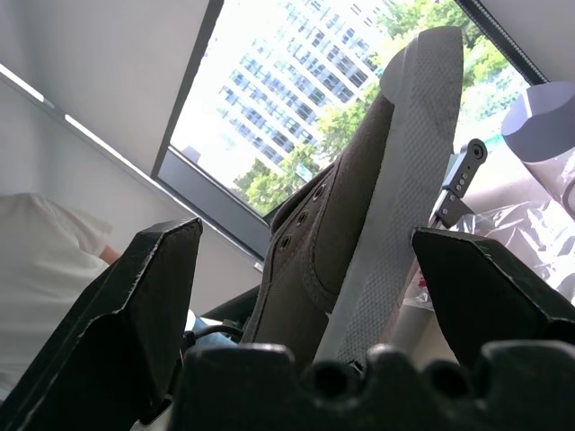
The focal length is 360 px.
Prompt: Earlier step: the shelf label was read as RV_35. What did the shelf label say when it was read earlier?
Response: The shelf label was read as RV_35.

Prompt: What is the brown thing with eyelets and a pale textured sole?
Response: Shoe

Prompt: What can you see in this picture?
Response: A brown shoe between black gripper fingers, a window with a building and trees outside, clear plastic wrapping, a pale purple object and part of a person in a white top.

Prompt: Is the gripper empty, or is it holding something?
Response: Holding something

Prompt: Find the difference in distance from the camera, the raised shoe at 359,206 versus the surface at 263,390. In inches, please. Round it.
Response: ~3 inches

